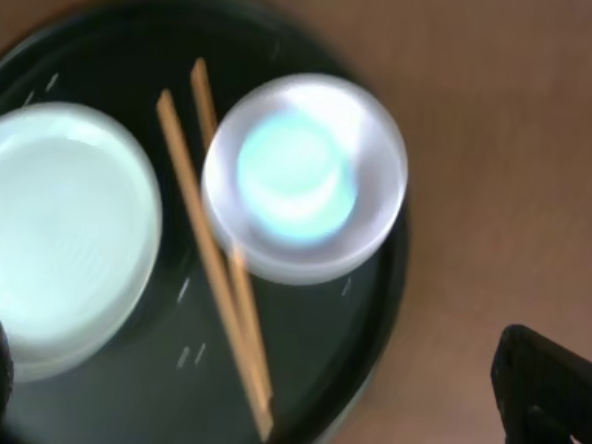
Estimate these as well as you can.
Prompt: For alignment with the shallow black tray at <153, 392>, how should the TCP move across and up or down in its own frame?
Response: left: 61 mm, down: 202 mm

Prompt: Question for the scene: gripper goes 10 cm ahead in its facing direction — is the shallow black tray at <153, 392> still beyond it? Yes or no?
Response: yes

